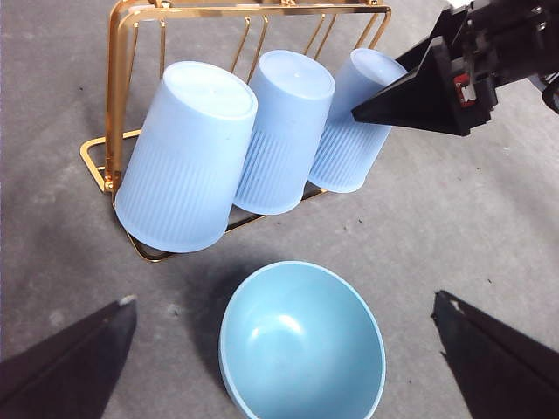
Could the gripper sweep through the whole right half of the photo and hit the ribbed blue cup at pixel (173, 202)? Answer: no
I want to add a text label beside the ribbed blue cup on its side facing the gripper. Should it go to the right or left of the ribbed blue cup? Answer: right
